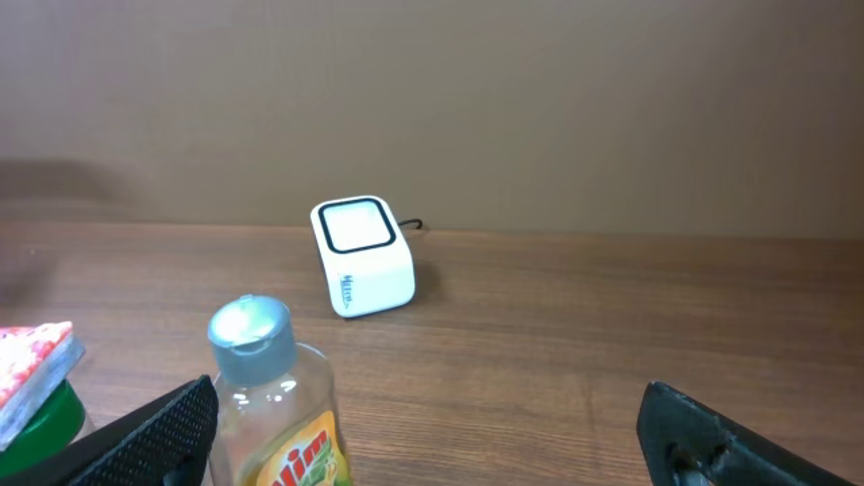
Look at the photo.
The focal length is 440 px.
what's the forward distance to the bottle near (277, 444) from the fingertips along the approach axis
approx. 5.7 centimeters
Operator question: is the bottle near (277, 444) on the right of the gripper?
no
